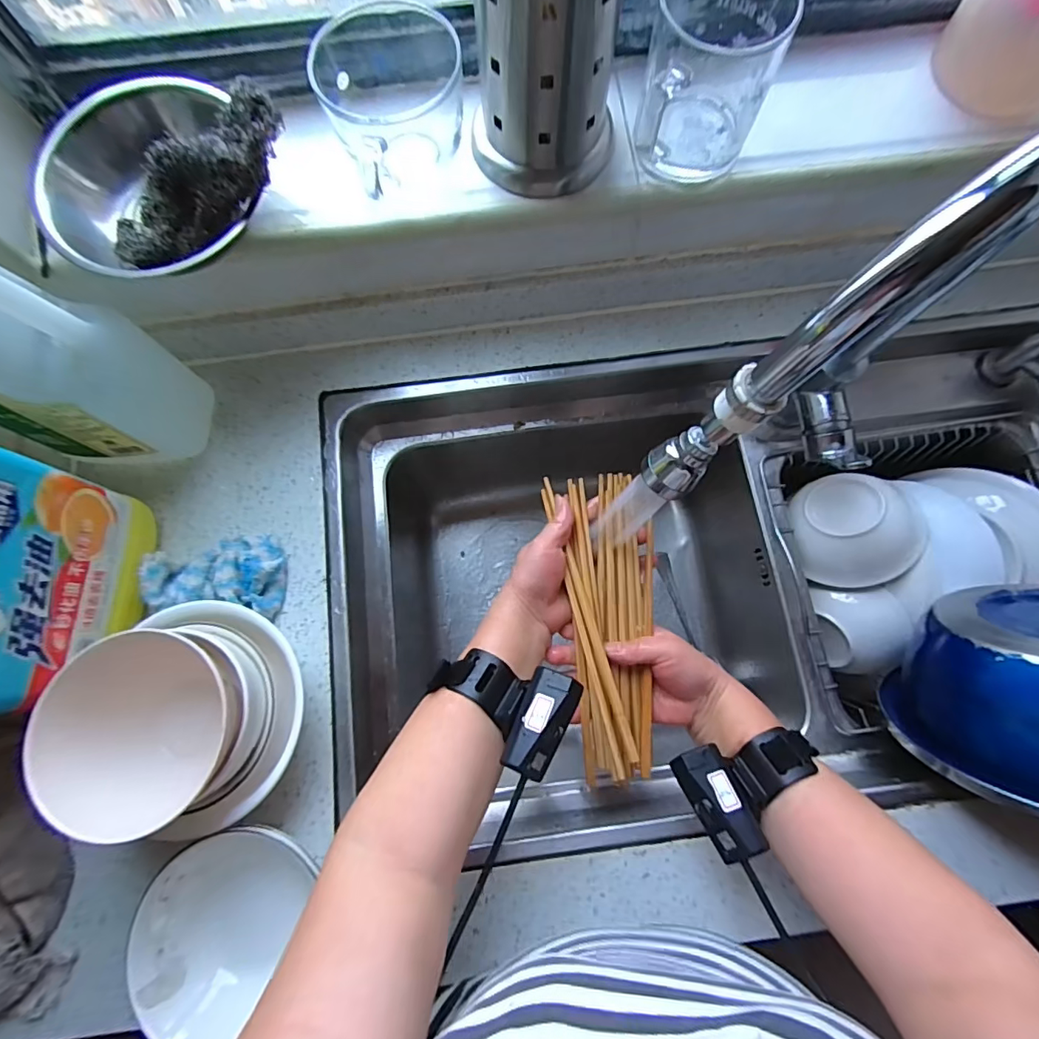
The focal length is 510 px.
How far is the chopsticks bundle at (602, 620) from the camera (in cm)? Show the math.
Edges: (612, 473), (612, 780)
Physical size ≈ 25.2 cm
Size in the image = 780 − 473 = 307 px
Distance = focal length × physical size ÷ size in the image = 510 × 25.2 ÷ 307 = 41.9 cm
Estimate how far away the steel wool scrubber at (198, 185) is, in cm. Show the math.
Edges: (114, 249), (283, 122)
Physical size ≈ 15.3 cm
Size in the image = √((283 − 114)² + (249 − 122)²) = 211 px
Distance = focal length × physical size ÷ size in the image = 510 × 15.3 ÷ 211 = 37.0 cm
